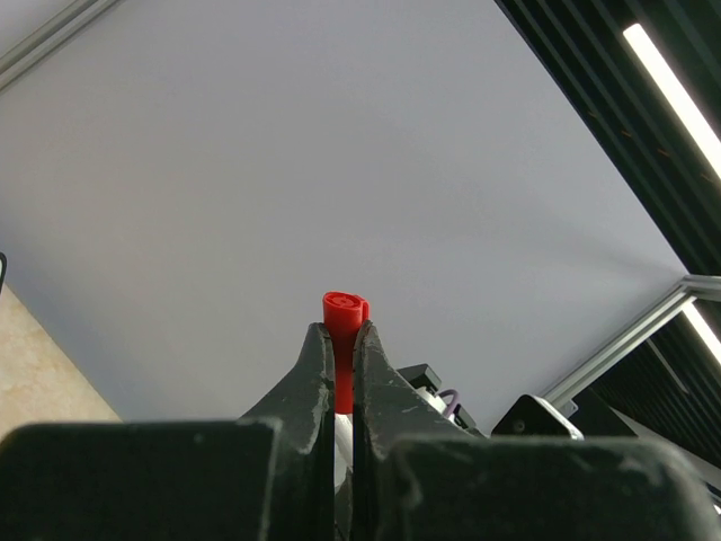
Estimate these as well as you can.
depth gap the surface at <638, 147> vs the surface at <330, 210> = 1.89 metres
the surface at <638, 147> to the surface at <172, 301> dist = 2.78 metres
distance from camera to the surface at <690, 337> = 3.43 metres
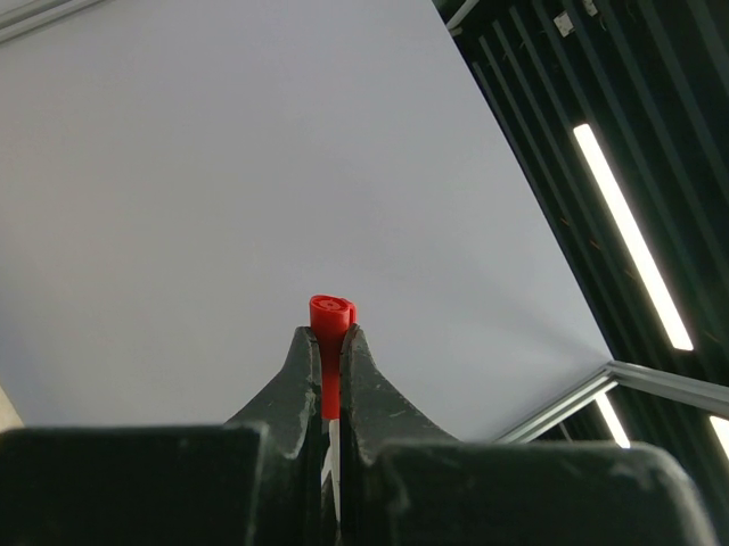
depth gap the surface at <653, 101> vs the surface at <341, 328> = 1.94 metres
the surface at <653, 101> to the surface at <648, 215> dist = 0.63 metres
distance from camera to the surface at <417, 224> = 0.90 metres
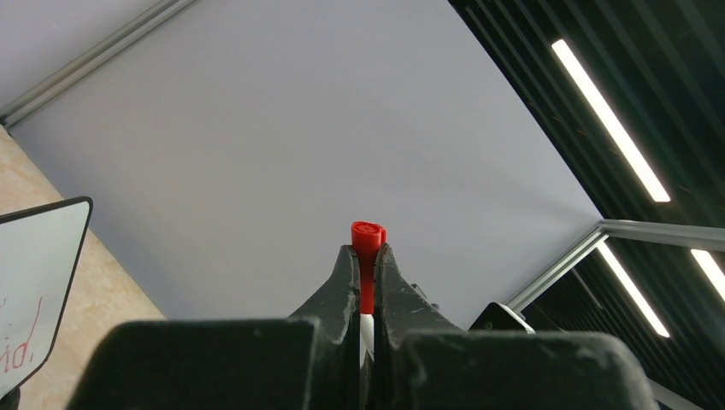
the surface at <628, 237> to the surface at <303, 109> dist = 0.82 metres
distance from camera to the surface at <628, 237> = 0.87 metres
